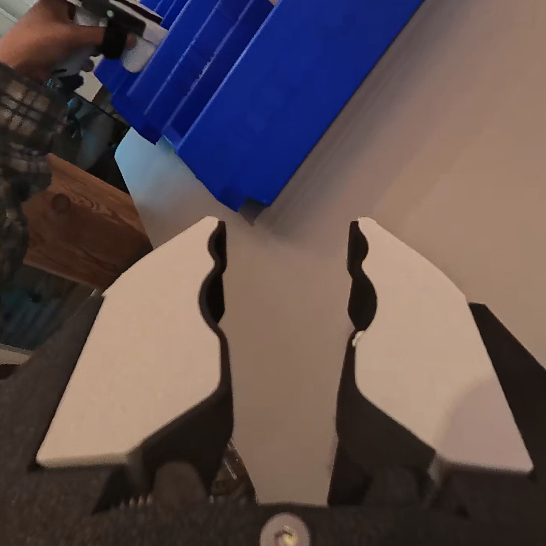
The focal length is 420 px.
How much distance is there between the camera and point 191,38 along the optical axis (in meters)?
0.445

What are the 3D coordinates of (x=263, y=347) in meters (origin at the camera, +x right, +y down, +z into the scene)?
(-0.006, 0.054, 0.309)

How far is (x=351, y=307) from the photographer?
10.8cm

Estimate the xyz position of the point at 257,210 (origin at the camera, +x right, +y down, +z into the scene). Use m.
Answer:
(-0.013, -0.058, 0.379)

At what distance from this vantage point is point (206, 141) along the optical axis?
30.0 cm

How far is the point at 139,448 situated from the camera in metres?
0.065

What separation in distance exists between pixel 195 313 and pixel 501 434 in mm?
60

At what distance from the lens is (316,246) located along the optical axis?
1.013 feet

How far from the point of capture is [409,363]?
0.255ft

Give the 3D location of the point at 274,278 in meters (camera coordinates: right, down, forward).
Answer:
(0.002, 0.004, 0.328)

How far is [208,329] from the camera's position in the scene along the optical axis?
85 millimetres

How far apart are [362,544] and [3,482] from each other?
0.049 metres

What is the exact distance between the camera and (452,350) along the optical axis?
0.263ft

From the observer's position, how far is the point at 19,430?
68mm

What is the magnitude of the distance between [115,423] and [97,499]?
1.2cm
